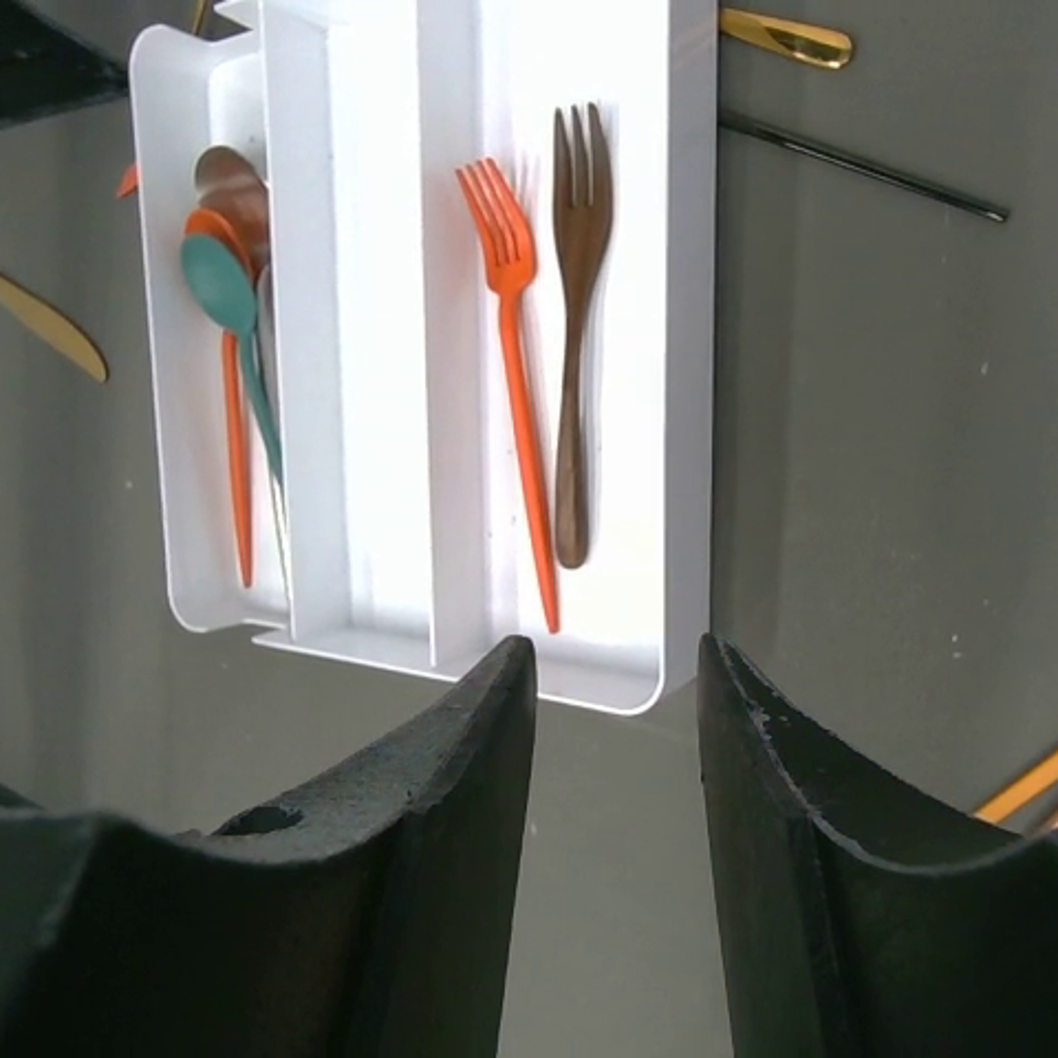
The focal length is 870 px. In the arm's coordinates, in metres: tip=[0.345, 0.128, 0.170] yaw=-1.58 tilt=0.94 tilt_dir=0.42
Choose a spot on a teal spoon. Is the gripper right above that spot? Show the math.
Teal spoon: pixel (223, 287)
Going straight down, the gripper lands at: (849, 578)
Gap right in the image ≈ -0.270 m
Gap up in the image ≈ 0.117 m
Image right, in the arm's axes = (cos(yaw), sin(yaw)) = (cos(-1.58), sin(-1.58)) = (-0.009, -1.000)
Image up, in the arm's axes = (-sin(yaw), cos(yaw)) = (1.000, -0.009)
Move = gap right × image right + gap up × image up = -0.270 × (-0.009, -1.000) + 0.117 × (1.000, -0.009) = (0.119, 0.269) m
Goal = tip + move = (0.345, 0.128) + (0.119, 0.269) = (0.464, 0.397) m
Length of the move = √(0.119² + 0.269²) = 0.294 m
Lined up (within 0.02 m)? 0.294 ≥ 0.02, so no
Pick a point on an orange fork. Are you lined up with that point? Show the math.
Orange fork: pixel (508, 241)
Going straight down, the gripper lands at: (849, 578)
Gap right in the image ≈ -0.126 m
Gap up in the image ≈ 0.122 m
Image right, in the arm's axes = (cos(yaw), sin(yaw)) = (cos(-1.58), sin(-1.58)) = (-0.009, -1.000)
Image up, in the arm's axes = (-sin(yaw), cos(yaw)) = (1.000, -0.009)
Move = gap right × image right + gap up × image up = -0.126 × (-0.009, -1.000) + 0.122 × (1.000, -0.009) = (0.123, 0.125) m
Goal = tip + move = (0.345, 0.128) + (0.123, 0.125) = (0.468, 0.253) m
Length of the move = √(0.123² + 0.125²) = 0.175 m
Lined up (within 0.02 m)? 0.175 ≥ 0.02, so no
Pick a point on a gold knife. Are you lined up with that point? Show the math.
Gold knife: pixel (816, 45)
Going straight down, the gripper lands at: (849, 578)
Gap right in the image ≈ -0.010 m
Gap up in the image ≈ 0.170 m
Image right, in the arm's axes = (cos(yaw), sin(yaw)) = (cos(-1.58), sin(-1.58)) = (-0.009, -1.000)
Image up, in the arm's axes = (-sin(yaw), cos(yaw)) = (1.000, -0.009)
Move = gap right × image right + gap up × image up = -0.010 × (-0.009, -1.000) + 0.170 × (1.000, -0.009) = (0.170, 0.008) m
Goal = tip + move = (0.345, 0.128) + (0.170, 0.008) = (0.515, 0.136) m
Length of the move = √(0.170² + 0.008²) = 0.170 m
Lined up (within 0.02 m)? 0.170 ≥ 0.02, so no
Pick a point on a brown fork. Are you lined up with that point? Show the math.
Brown fork: pixel (585, 166)
Going straight down, the gripper lands at: (849, 578)
Gap right in the image ≈ -0.092 m
Gap up in the image ≈ 0.144 m
Image right, in the arm's axes = (cos(yaw), sin(yaw)) = (cos(-1.58), sin(-1.58)) = (-0.009, -1.000)
Image up, in the arm's axes = (-sin(yaw), cos(yaw)) = (1.000, -0.009)
Move = gap right × image right + gap up × image up = -0.092 × (-0.009, -1.000) + 0.144 × (1.000, -0.009) = (0.145, 0.091) m
Goal = tip + move = (0.345, 0.128) + (0.145, 0.091) = (0.490, 0.219) m
Length of the move = √(0.145² + 0.091²) = 0.171 m
Lined up (within 0.02 m)? 0.171 ≥ 0.02, so no
